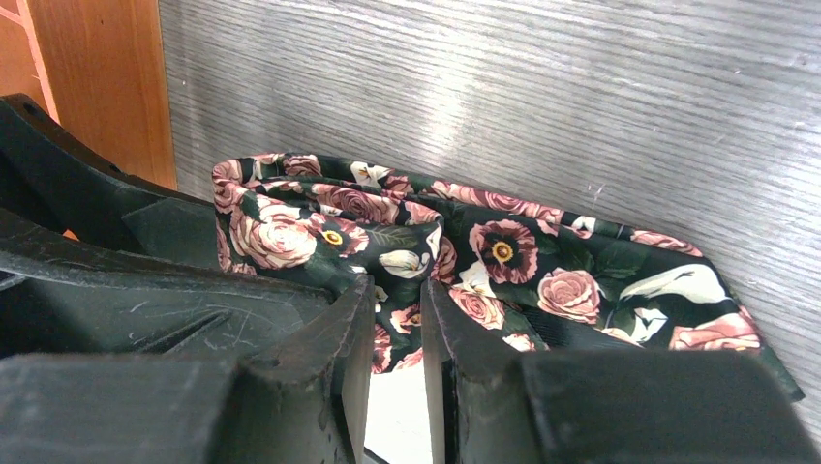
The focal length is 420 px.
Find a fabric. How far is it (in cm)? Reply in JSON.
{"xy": [326, 217], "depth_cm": 13.6}
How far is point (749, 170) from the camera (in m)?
0.10
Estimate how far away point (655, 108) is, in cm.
10.7
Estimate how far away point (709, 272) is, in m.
0.10
